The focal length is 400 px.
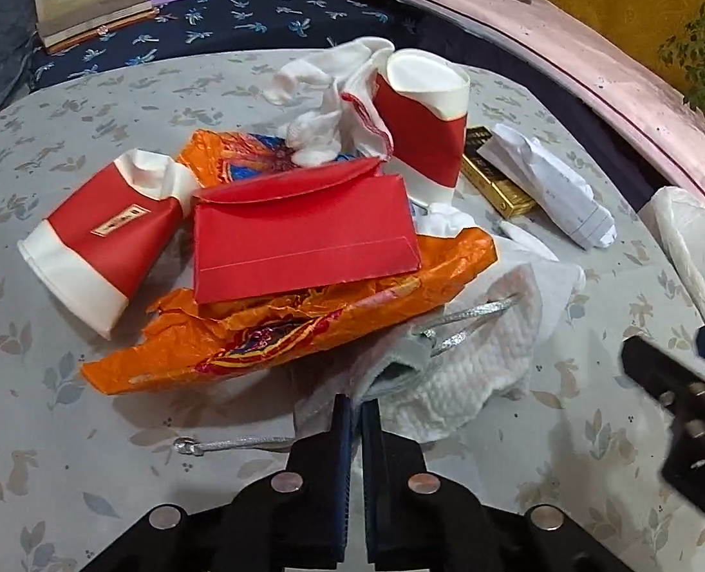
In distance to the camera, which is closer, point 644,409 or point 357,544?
point 357,544

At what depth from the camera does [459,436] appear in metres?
0.167

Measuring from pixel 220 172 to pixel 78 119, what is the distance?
0.193 metres

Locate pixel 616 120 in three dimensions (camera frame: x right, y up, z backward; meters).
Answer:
(0.356, 0.229, -0.416)

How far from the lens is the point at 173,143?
0.861 ft

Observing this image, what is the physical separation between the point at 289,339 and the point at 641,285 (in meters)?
0.267

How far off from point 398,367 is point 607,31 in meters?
1.290

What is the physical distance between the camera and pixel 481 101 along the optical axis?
369 mm

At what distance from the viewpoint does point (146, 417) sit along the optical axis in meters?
0.151

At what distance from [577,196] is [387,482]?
23.2 cm

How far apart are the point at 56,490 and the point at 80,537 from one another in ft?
0.078

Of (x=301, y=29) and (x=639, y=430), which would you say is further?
(x=301, y=29)

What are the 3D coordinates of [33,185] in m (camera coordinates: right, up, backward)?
(-0.244, 0.080, -0.224)

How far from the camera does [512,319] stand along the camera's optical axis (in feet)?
0.453

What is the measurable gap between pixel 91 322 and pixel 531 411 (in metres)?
0.207

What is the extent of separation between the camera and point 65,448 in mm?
133

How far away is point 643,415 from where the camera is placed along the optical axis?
0.184 meters

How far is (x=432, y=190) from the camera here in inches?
9.48

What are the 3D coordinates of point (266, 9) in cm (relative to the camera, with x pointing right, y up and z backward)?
(-15.5, 50.1, -57.7)

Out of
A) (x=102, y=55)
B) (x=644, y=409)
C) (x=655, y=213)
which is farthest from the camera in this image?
(x=102, y=55)

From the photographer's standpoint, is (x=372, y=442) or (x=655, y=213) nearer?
(x=372, y=442)

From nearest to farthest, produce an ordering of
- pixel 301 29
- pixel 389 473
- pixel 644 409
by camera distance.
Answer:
1. pixel 389 473
2. pixel 644 409
3. pixel 301 29

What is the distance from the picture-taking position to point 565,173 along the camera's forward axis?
0.777 feet
